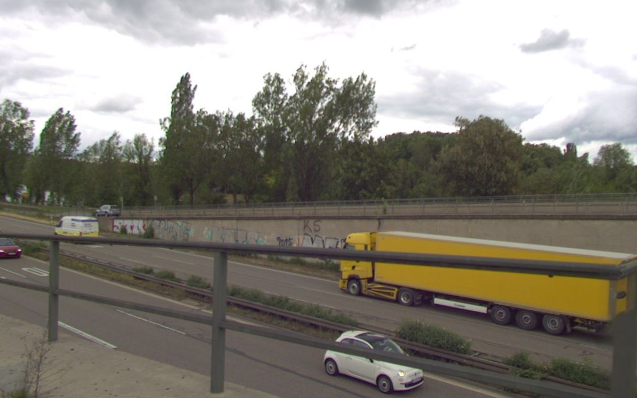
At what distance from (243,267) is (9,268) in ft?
56.3

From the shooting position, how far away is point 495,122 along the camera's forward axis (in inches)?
1878

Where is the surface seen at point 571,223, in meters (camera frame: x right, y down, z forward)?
(14.33, 1.35, 32.20)

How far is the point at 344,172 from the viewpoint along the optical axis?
54.6 metres

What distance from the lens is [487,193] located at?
44.9 metres

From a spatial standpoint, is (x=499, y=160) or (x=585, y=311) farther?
(x=499, y=160)

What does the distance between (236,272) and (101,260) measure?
1210cm

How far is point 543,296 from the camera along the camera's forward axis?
89.2 ft

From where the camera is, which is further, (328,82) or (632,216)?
(328,82)

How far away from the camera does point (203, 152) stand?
62.8 metres

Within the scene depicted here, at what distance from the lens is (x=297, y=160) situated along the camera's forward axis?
64303mm

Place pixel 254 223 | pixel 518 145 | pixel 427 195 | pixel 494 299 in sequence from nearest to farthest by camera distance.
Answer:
pixel 494 299 → pixel 518 145 → pixel 254 223 → pixel 427 195

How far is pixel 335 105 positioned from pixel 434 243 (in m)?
34.3

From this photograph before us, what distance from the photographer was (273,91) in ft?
214

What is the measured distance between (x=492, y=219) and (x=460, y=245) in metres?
6.21

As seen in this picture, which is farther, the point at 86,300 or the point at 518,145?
the point at 518,145

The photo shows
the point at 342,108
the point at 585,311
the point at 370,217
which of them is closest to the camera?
the point at 585,311

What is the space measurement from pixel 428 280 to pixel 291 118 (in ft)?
128

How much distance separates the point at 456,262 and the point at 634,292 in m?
8.51

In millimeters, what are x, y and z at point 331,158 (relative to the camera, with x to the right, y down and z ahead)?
(1525, -4544, 64922)

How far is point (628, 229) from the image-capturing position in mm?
30305

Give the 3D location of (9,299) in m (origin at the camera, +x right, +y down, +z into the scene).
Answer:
(-16.66, 5.23, 30.34)

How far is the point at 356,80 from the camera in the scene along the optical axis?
2639 inches
